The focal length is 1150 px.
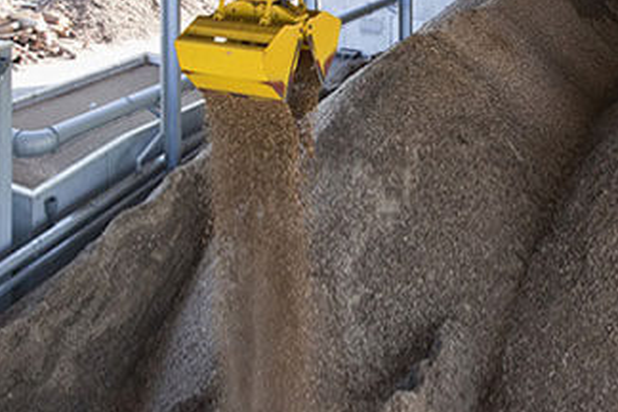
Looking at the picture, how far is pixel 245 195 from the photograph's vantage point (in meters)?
7.92

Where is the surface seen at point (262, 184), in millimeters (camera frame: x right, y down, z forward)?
(-315, -149, 7831)

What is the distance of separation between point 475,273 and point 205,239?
2.86 m

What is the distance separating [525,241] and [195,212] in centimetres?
318

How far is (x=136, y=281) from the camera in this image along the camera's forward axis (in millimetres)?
10457

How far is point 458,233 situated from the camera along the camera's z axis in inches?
377

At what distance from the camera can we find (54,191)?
1201 cm

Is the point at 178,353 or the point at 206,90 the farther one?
the point at 178,353

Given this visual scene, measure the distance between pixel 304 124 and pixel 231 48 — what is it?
1.62m

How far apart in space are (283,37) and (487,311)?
3565 mm

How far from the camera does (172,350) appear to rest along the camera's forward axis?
9.79m

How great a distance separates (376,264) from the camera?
9251 millimetres

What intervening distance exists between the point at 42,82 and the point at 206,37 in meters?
9.76

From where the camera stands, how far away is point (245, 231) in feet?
26.3

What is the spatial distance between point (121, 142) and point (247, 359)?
209 inches

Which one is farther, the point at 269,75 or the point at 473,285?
the point at 473,285

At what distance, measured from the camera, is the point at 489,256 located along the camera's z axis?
31.0 ft

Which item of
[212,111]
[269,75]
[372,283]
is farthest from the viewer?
[372,283]

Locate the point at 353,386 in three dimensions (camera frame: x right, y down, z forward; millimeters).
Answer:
(328, 1312, 8412)

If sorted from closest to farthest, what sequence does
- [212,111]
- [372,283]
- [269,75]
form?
[269,75]
[212,111]
[372,283]

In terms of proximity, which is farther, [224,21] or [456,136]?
[456,136]

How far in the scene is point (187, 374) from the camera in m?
9.31

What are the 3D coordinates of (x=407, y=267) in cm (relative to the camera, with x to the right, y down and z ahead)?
(79, 50, 924)
